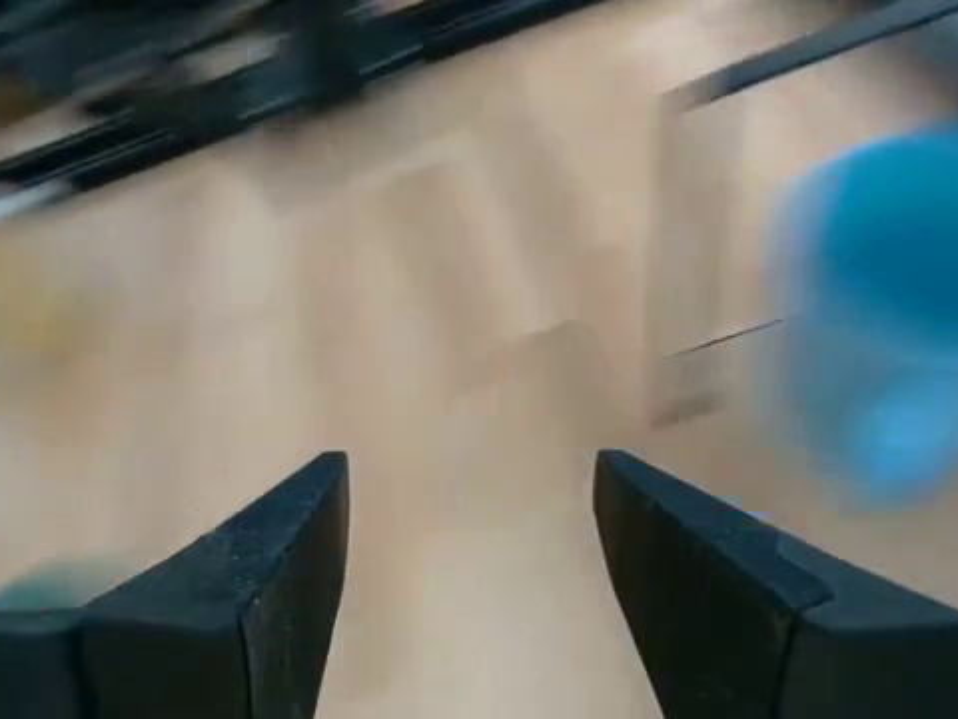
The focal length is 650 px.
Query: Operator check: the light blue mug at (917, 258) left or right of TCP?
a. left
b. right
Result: b.
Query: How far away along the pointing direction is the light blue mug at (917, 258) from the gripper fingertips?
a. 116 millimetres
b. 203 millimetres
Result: a.
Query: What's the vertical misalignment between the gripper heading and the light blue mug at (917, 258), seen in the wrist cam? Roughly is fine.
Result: Up: 14 millimetres.
